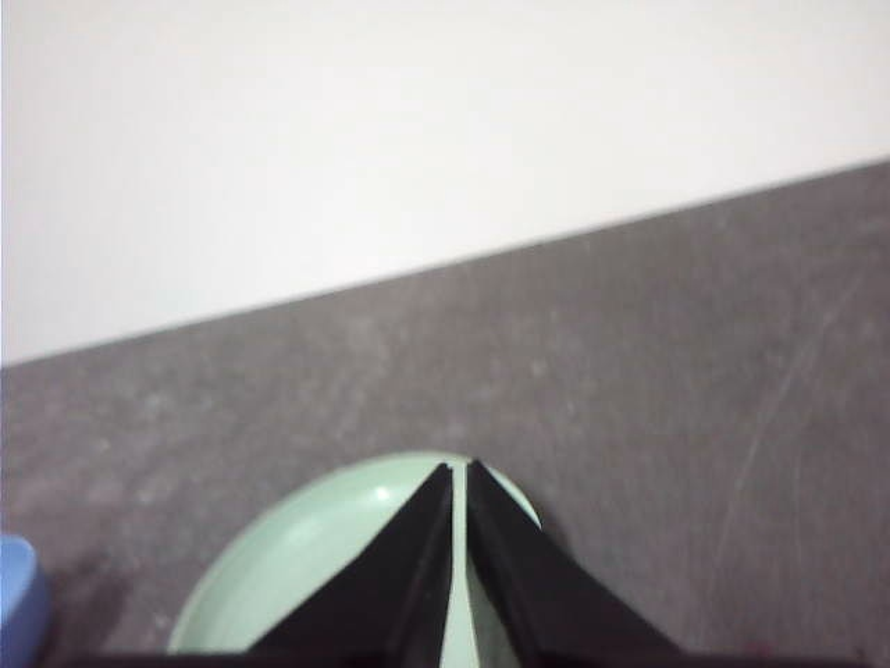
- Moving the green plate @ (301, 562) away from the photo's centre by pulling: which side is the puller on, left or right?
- left
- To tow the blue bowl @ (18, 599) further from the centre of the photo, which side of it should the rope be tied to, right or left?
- left
